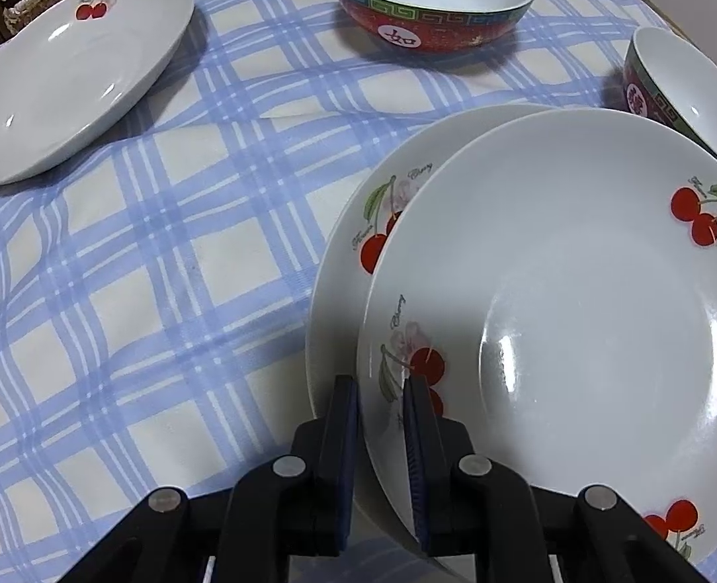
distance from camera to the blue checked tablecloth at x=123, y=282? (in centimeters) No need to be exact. Approximately 14 cm.
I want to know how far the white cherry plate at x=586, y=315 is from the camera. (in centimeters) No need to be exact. Approximately 14 cm.
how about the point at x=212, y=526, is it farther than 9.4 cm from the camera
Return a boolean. False
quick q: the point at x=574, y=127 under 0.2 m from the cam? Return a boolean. True
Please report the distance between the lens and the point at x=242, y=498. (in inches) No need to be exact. Approximately 3 in.
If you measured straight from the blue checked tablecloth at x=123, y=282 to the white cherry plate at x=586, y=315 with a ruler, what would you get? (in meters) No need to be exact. Approximately 0.18 m.
